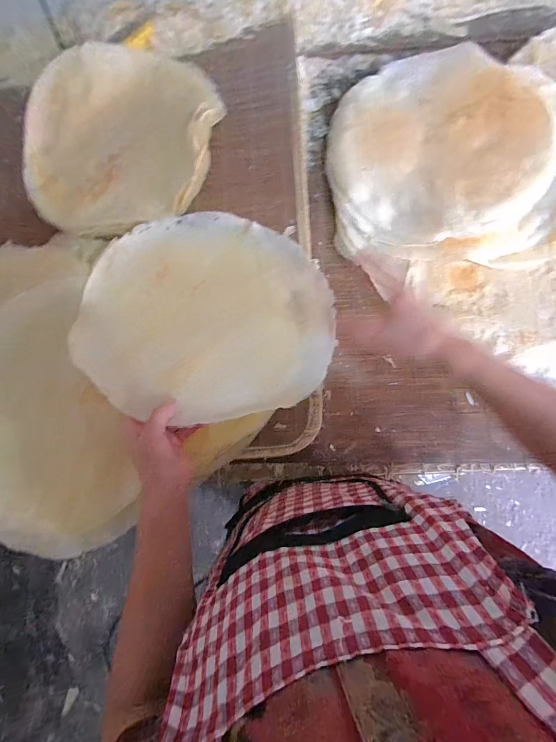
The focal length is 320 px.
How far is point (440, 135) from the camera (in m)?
0.503
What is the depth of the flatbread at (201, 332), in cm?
45.7
